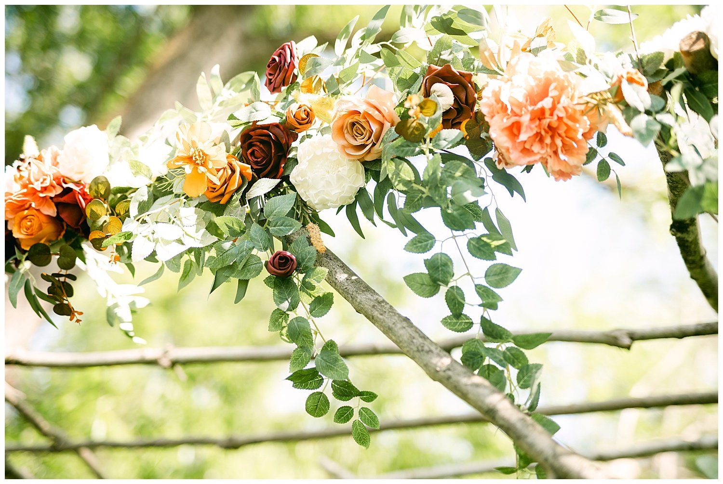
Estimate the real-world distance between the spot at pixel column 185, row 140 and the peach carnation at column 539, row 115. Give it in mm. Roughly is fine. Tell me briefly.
Roughly 370 mm in a straight line.
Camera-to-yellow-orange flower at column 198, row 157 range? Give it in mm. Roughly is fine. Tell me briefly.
Somewhere near 721 mm.
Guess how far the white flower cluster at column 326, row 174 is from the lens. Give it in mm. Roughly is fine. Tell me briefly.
That's 704 mm.
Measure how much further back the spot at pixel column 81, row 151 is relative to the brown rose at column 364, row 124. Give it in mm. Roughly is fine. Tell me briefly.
Roughly 183 mm.
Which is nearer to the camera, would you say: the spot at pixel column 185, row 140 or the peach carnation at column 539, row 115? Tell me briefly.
The peach carnation at column 539, row 115 is closest.
